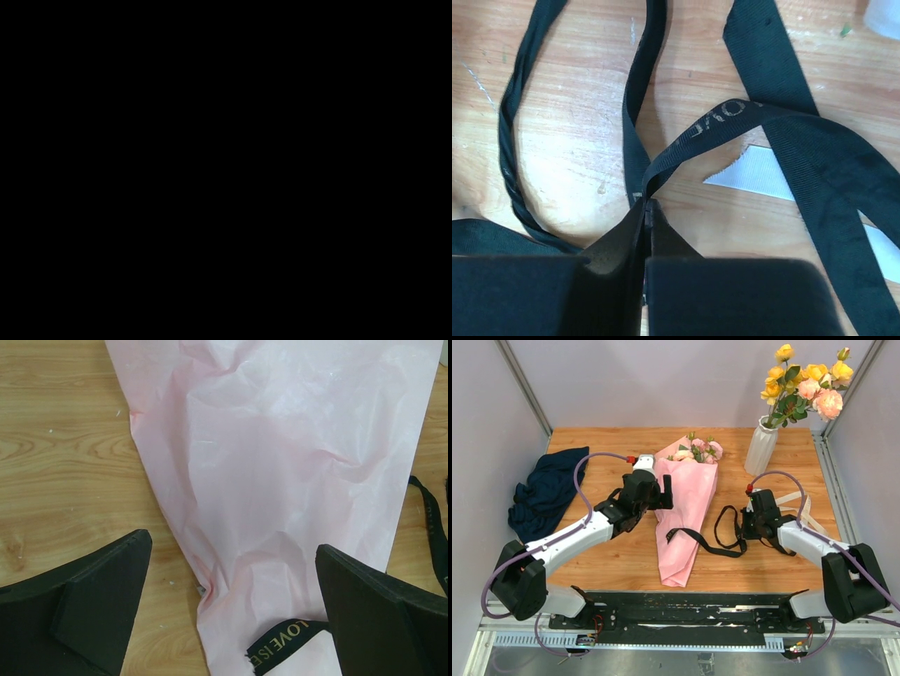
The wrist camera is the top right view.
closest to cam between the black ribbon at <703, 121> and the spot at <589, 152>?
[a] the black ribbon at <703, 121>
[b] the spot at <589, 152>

[a] the black ribbon at <703, 121>

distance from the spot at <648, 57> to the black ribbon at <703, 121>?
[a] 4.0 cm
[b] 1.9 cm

[a] 4.0 cm

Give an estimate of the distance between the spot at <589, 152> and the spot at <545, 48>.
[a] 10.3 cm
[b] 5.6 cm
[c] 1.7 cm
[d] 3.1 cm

[b] 5.6 cm

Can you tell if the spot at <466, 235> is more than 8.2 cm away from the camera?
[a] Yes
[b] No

[a] Yes

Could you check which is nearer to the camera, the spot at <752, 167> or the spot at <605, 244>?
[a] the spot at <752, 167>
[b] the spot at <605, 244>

[b] the spot at <605, 244>

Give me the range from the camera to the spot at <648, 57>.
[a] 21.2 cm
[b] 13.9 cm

[b] 13.9 cm

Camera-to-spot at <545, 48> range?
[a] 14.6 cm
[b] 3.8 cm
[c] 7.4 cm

[a] 14.6 cm

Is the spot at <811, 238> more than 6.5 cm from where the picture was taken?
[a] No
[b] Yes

[b] Yes

